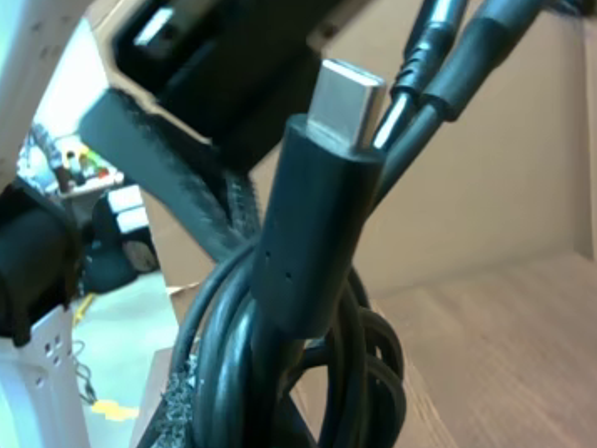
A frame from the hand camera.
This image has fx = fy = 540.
Who's farther from the camera here, pixel (144, 288) or pixel (442, 248)?
pixel (144, 288)
distance from camera to pixel (494, 179) in inches?
40.3 in
Which sits closer to the camera, pixel (198, 443) or pixel (131, 271), in this frame?
pixel (198, 443)
camera to pixel (423, 269) distance pls
I need it in inches.
41.9 in
Give an estimate of the distance between pixel (198, 443) and pixel (131, 271). I need it in inches.
149.2 in
please estimate depth for pixel (495, 129)
I need it in inches.
39.3 in
Calculate the distance from pixel (144, 288) to pixel (442, 248). I need it in inches.
118.6 in
